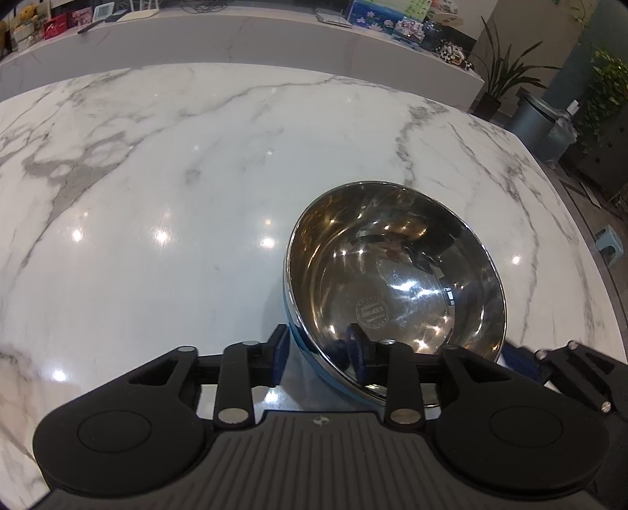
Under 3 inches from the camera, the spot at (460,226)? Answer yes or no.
No.
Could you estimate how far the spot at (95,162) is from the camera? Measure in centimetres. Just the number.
21.2
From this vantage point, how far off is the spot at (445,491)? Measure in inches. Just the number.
1.4
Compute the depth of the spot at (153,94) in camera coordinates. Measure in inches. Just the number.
11.3
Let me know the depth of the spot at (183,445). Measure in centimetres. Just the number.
4.7
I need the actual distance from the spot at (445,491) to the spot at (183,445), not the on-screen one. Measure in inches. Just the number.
2.0
